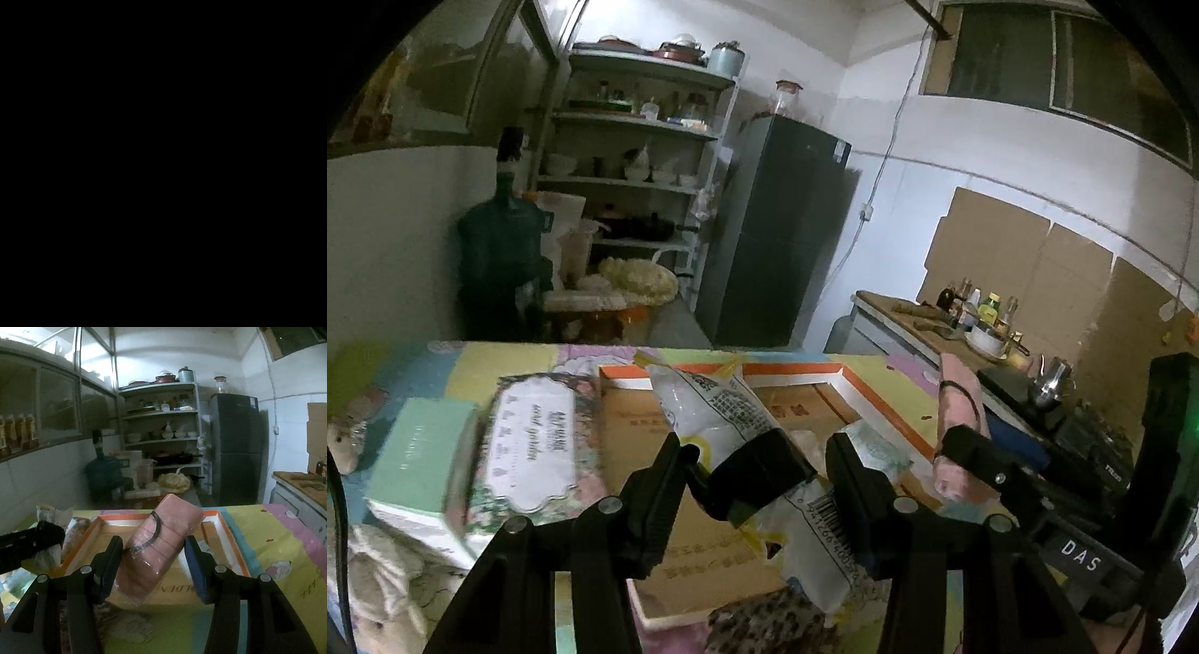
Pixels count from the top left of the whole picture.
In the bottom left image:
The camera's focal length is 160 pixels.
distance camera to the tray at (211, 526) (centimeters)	34.4
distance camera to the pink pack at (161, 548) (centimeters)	11.0
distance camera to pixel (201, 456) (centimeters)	194.6
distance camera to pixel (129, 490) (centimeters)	132.8
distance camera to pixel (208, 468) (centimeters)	219.3
